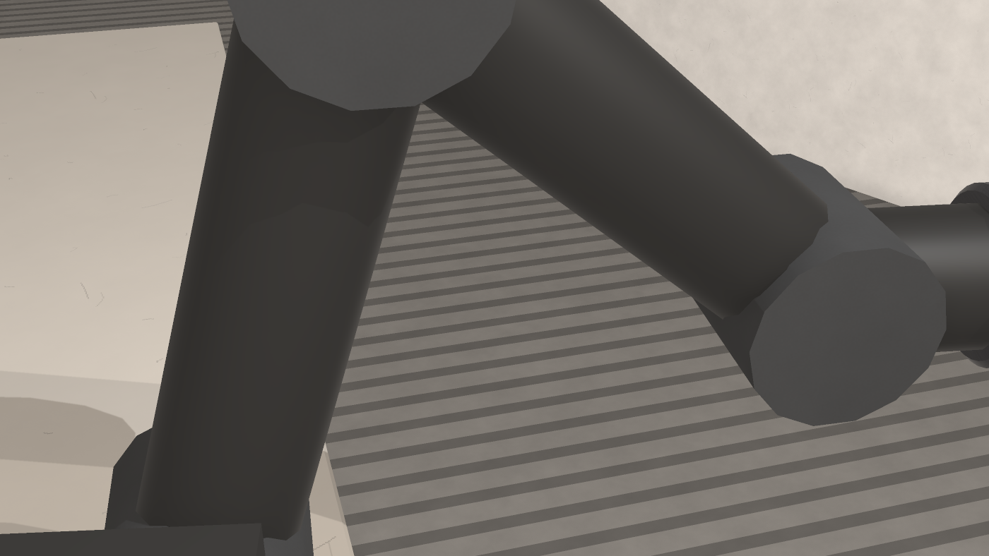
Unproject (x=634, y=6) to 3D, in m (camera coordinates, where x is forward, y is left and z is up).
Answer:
(2.567, -0.313, 0.609)

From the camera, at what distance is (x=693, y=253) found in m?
0.393

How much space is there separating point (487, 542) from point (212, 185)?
3.778ft

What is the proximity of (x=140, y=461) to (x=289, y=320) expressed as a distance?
118 millimetres

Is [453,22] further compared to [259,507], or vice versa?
[259,507]

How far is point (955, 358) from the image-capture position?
179.8 centimetres

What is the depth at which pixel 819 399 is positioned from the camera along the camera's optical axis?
16.93 inches

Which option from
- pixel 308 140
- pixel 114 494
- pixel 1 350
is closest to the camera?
pixel 308 140

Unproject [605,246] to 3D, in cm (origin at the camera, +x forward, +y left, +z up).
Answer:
(211.5, -20.4, 5.8)

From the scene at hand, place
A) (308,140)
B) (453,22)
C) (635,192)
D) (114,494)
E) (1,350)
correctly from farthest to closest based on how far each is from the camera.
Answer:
(1,350)
(114,494)
(635,192)
(308,140)
(453,22)

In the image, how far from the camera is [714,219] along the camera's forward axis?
1.258 ft

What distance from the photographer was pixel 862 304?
0.411 meters

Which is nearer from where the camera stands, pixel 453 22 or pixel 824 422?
pixel 453 22

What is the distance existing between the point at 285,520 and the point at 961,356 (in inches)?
63.90

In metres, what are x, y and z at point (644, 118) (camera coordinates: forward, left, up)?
(0.356, -0.047, 0.050)

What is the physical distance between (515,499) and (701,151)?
1180mm

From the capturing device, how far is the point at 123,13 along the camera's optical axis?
3354mm

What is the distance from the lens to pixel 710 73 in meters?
2.482

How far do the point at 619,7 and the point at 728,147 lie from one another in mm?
2297

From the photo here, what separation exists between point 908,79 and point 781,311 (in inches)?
75.70

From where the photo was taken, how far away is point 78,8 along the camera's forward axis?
3.394 m

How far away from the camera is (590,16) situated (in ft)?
1.124

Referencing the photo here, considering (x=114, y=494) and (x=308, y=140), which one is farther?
(x=114, y=494)
